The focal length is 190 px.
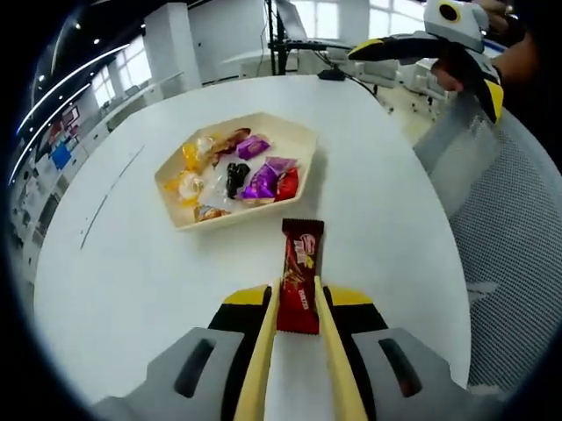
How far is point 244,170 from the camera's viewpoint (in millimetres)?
206

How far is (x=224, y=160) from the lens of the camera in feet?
0.690

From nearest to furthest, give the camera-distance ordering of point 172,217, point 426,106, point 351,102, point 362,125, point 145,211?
1. point 172,217
2. point 145,211
3. point 362,125
4. point 351,102
5. point 426,106

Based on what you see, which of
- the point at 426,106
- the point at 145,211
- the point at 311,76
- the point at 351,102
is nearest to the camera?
the point at 145,211

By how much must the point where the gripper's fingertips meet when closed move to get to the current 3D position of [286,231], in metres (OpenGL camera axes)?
(-0.005, 0.030, -0.038)

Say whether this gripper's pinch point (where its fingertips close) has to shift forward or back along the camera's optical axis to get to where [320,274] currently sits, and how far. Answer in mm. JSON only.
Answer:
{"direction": "forward", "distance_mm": 23}

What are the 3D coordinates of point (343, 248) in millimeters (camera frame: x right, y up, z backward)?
(44, -37, -161)

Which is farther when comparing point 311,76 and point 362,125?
point 311,76

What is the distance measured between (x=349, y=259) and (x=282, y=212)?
80mm

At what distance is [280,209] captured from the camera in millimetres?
174

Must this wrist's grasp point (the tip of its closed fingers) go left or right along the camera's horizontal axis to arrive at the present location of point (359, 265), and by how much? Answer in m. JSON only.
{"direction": "right", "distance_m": 0.059}

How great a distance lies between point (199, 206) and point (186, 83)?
4295mm

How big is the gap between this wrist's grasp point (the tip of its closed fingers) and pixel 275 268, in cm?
3.2

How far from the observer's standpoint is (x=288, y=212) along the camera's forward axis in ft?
0.615

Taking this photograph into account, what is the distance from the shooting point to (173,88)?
8.856ft

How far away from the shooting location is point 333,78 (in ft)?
1.658

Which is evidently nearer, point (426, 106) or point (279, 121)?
point (279, 121)

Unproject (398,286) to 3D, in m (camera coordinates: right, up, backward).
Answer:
(0.091, -0.069, -0.134)

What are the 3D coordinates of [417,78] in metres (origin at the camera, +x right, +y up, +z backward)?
(1.941, 2.049, -1.901)

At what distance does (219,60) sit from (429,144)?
491.6cm

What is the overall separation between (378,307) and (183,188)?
0.233m

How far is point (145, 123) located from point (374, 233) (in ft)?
2.462

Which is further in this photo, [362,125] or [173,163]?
[362,125]

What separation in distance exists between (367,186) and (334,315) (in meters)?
0.167

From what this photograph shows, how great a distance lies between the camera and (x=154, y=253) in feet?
0.527

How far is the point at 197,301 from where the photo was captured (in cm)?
13.3

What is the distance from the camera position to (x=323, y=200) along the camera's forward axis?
19.5cm
